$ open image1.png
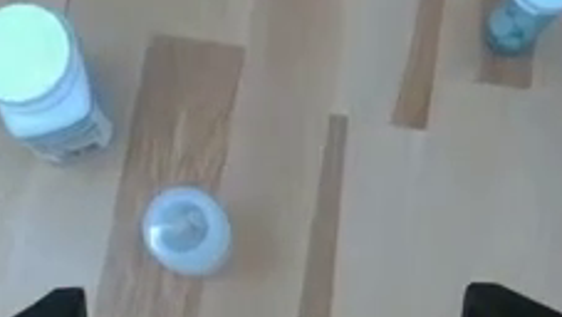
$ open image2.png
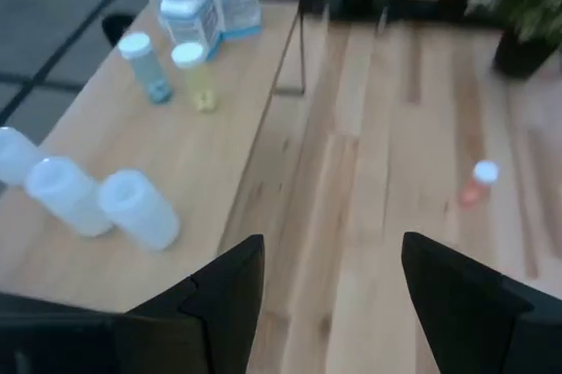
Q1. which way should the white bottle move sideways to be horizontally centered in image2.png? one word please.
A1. right

